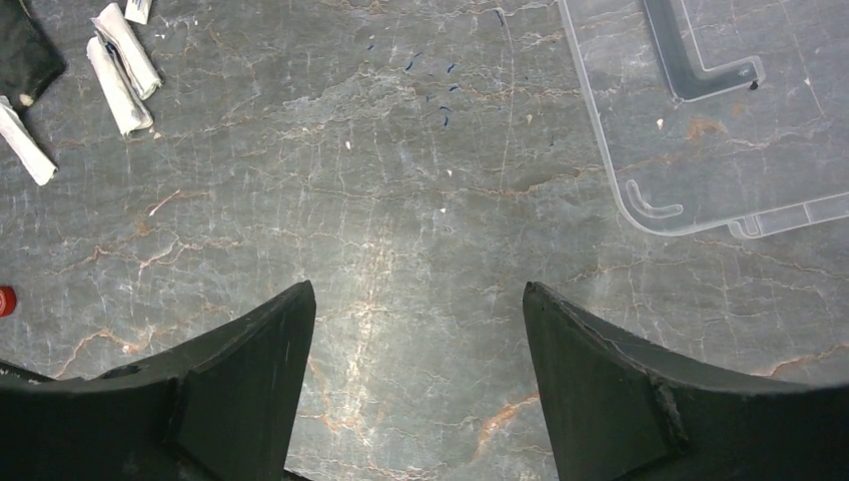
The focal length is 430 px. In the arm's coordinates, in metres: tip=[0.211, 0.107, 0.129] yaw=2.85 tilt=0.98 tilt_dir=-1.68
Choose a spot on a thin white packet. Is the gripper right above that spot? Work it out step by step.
Thin white packet: pixel (36, 162)
Going straight down, the gripper lands at: (470, 283)
Error right in the image ≈ -0.359 m
Error up in the image ≈ 0.097 m
Image right, in the arm's axes = (cos(yaw), sin(yaw)) = (cos(2.85), sin(2.85)) = (-0.958, 0.287)
Image up, in the arm's axes = (-sin(yaw), cos(yaw)) = (-0.287, -0.958)
Move = error right × image right + error up × image up = -0.359 × (-0.958, 0.287) + 0.097 × (-0.287, -0.958) = (0.316, -0.196) m
New position = tip + move = (0.211, 0.107) + (0.316, -0.196) = (0.527, -0.089) m
Length of the move = √(0.316² + (-0.196)²) = 0.372 m
Lined up (within 0.02 m)? 0.372 ≥ 0.02, so no
